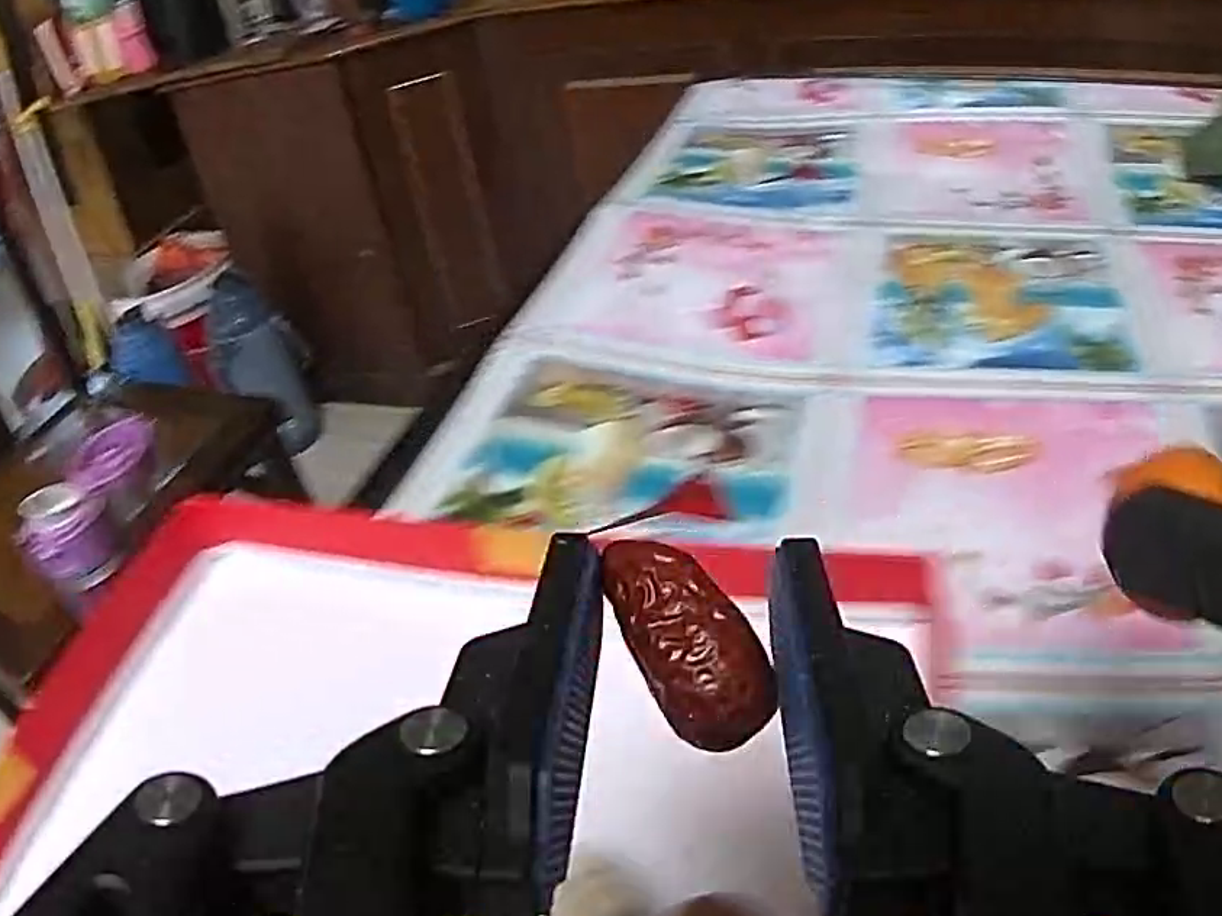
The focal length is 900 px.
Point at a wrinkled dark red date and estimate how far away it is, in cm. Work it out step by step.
Location: (687, 661)
Endpoints: (635, 662), (740, 609)
Span in the image = sqrt((740 - 635)^2 + (662 - 609)^2) = 118 px
Actual span ≈ 1.5 cm
Distance = focal length * actual span / span in the image = 900 * 1.5 / 118 = 11.4 cm
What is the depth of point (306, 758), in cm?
22.4
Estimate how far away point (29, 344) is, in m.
2.230
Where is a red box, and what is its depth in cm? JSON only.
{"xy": [350, 548], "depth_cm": 28.2}
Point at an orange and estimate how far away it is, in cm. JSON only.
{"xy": [1182, 473], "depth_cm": 13.8}
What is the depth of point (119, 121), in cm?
171.1
